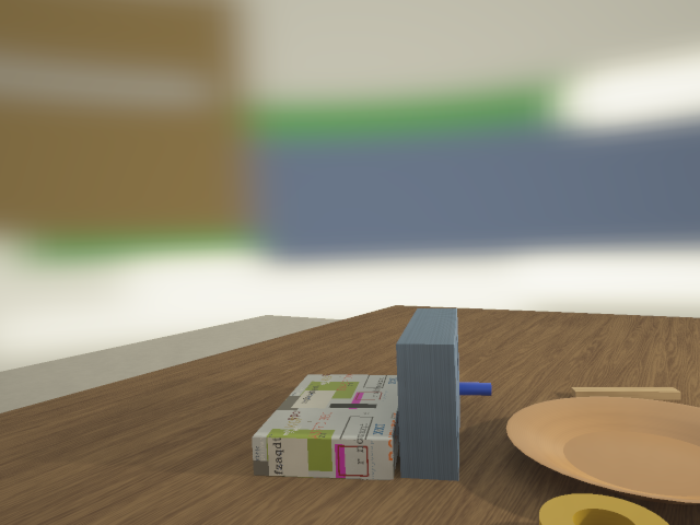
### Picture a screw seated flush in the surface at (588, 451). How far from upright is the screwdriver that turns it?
About 0 deg.

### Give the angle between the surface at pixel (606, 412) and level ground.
About 24 deg.

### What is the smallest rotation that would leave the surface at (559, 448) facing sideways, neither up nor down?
About 70 deg.

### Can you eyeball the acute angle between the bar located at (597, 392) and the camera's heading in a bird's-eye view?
About 82 deg.

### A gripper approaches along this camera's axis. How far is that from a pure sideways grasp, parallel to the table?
About 3 deg.

